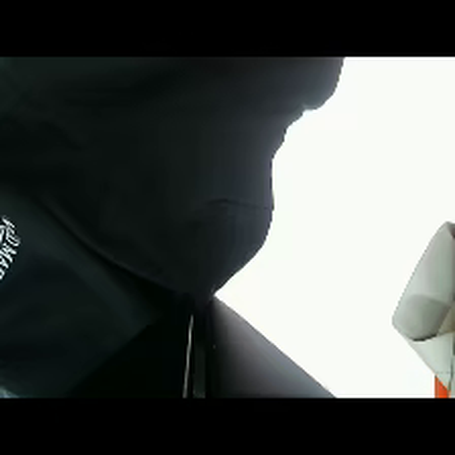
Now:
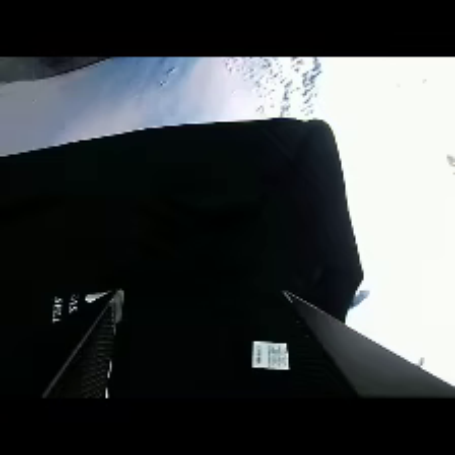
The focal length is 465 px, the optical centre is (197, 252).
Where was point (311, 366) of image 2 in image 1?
on the gripper
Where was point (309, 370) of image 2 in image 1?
on the gripper
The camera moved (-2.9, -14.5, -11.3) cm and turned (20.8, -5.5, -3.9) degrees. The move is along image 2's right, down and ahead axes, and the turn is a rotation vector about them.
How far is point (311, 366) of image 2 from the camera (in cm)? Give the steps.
In image 1: it moves with the camera, so can't triangulate
Depth ≈ 16.3 cm
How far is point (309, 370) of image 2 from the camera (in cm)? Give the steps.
In image 1: it moves with the camera, so can't triangulate
Depth ≈ 16.4 cm
